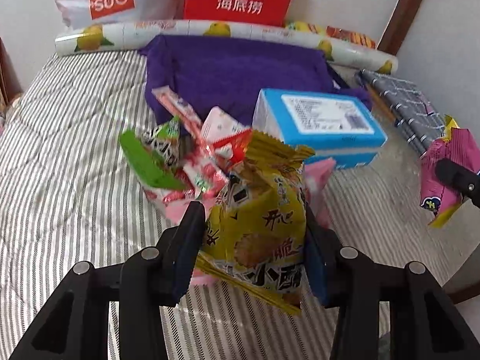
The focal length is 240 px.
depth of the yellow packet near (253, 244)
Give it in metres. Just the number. 0.092
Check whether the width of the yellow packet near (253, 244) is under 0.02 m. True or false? false
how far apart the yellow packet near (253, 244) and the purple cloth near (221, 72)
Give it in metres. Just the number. 0.346
